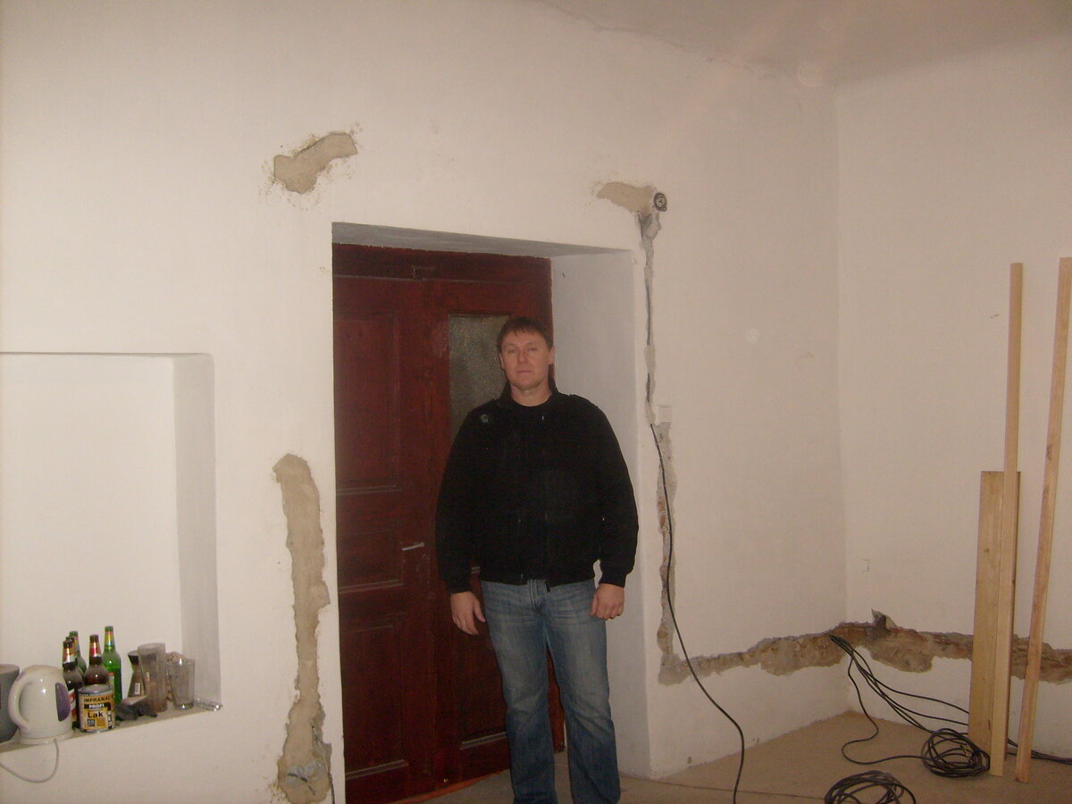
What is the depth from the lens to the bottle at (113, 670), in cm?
347.8
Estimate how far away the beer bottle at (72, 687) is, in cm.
327.7
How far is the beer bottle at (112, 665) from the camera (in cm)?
347.8
